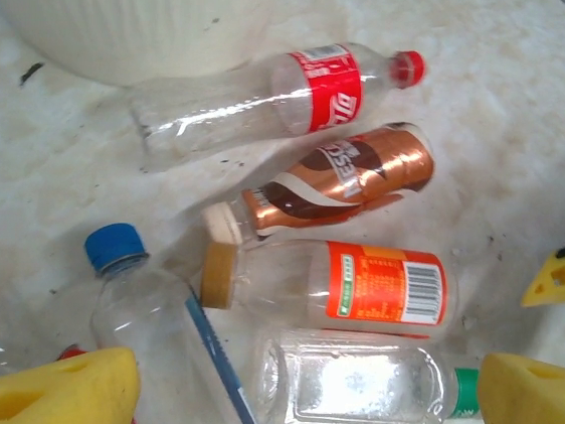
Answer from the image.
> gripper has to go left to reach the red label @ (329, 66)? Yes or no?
no
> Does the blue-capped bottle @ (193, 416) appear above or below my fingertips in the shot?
The blue-capped bottle @ (193, 416) appears below the fingertips in the shot.
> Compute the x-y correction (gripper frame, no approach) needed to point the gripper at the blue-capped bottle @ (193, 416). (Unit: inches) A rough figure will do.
It's 3 in to the left and 5 in down.
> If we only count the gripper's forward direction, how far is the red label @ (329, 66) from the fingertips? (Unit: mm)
Approx. 234 mm.
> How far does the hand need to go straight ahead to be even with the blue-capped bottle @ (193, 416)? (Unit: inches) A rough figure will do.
Roughly 4 in ahead of the tips.
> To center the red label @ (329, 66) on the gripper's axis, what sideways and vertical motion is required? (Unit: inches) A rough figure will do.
To center the red label @ (329, 66) on the tool axis, the gripper moves 1 in to the right and 2 in up.
